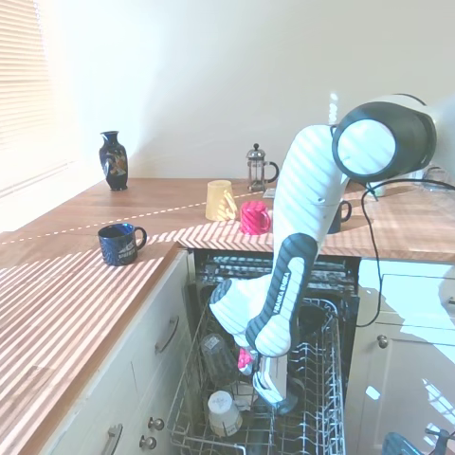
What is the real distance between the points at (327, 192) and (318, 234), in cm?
7.1
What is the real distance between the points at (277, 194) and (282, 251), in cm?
10.1
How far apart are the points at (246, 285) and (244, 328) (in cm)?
9.0
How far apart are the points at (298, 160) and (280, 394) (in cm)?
49.0
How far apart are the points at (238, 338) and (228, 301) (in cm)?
9.9
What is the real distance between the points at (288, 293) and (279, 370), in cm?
27.3
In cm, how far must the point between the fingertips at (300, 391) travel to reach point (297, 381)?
3.4
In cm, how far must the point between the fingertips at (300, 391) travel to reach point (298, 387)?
3.8
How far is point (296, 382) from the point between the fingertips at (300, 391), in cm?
4.4
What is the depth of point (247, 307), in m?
0.79
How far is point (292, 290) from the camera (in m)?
0.64
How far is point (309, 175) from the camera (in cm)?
59.7
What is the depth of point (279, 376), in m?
0.81
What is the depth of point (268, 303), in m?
0.66
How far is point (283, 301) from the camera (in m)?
0.65
